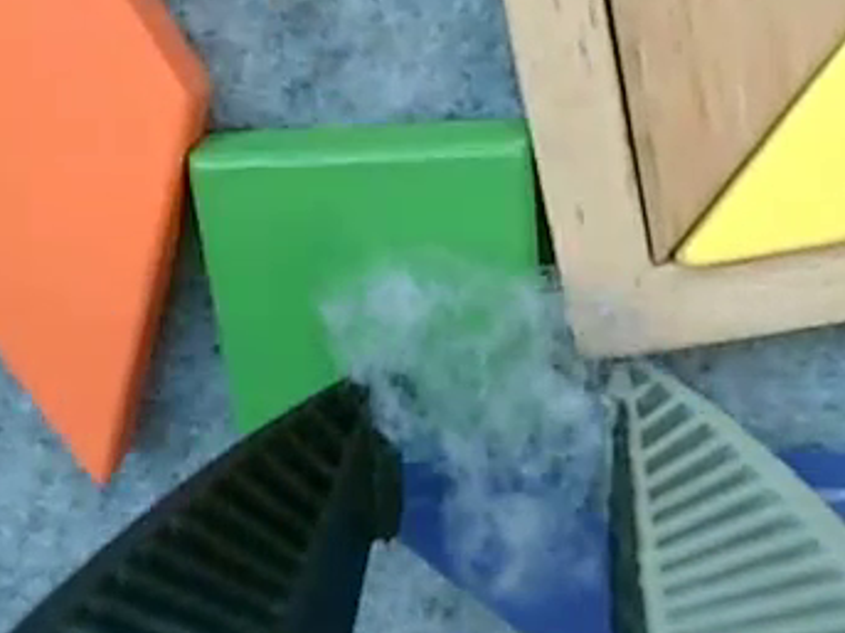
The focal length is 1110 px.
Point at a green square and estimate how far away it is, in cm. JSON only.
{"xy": [304, 210], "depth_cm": 11.3}
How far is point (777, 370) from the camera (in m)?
0.12
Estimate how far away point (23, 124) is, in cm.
11.4
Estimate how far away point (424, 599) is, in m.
0.14
